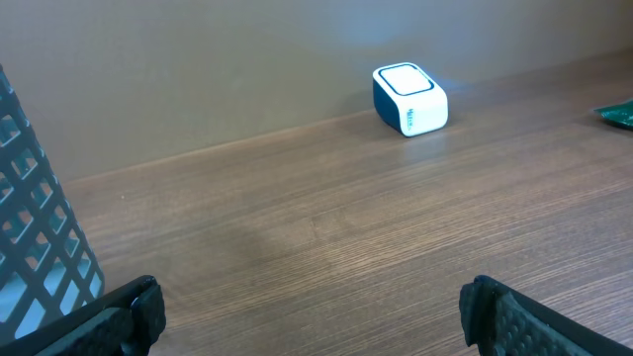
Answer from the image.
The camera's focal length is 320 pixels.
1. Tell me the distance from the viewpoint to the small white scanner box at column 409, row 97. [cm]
50.5 centimetres.
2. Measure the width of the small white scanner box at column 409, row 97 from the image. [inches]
4.6 inches.
